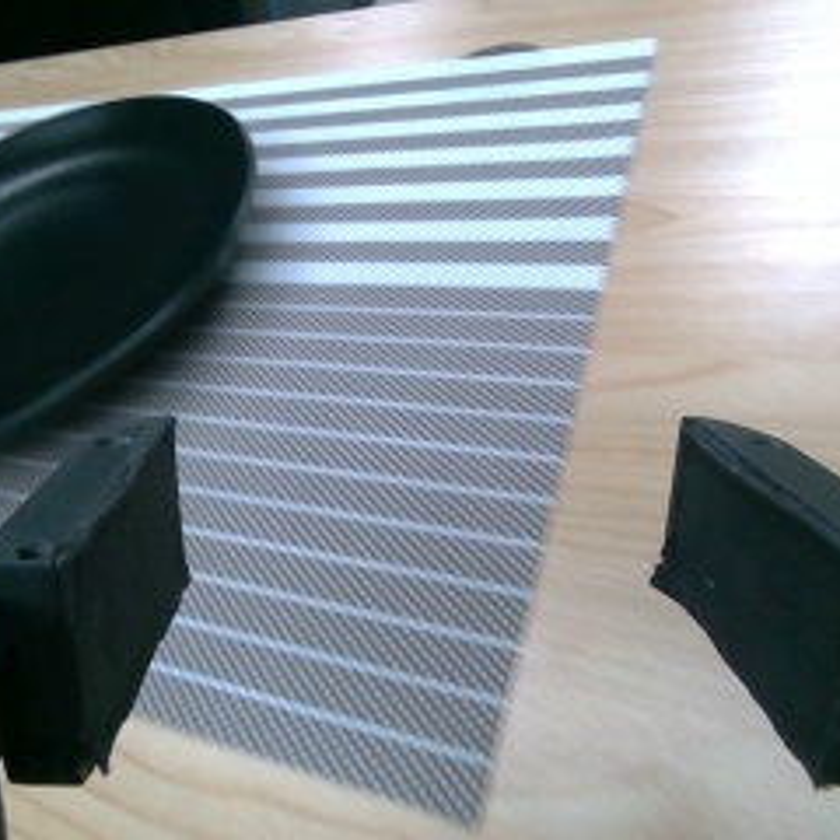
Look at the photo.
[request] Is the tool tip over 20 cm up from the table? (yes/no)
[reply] No.
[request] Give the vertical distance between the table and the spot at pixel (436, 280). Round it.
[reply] Around 0 cm.
